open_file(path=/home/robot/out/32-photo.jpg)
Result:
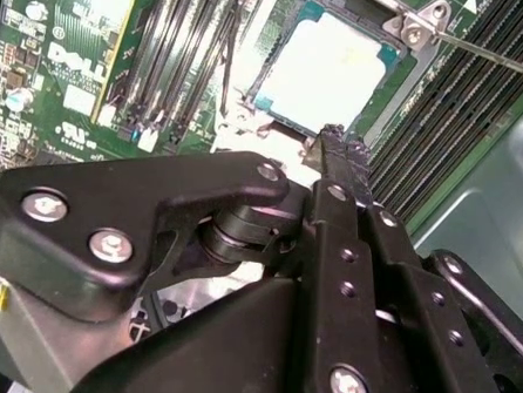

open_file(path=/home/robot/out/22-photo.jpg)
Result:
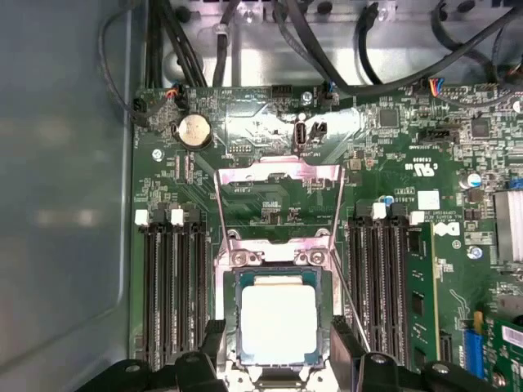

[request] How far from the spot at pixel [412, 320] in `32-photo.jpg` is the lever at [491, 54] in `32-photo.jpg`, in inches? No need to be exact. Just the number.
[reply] 4
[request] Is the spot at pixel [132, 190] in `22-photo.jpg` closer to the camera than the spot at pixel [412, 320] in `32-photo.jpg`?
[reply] no
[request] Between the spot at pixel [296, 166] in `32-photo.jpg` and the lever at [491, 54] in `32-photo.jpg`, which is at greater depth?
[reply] spot at pixel [296, 166] in `32-photo.jpg`
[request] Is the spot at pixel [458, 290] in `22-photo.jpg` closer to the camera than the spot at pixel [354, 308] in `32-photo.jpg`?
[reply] no
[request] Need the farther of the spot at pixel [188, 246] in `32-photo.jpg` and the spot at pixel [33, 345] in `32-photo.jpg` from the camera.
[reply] spot at pixel [188, 246] in `32-photo.jpg`
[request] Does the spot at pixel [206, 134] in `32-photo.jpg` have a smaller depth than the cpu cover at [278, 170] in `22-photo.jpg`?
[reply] no
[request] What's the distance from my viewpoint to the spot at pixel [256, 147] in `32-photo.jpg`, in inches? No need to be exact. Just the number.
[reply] 9
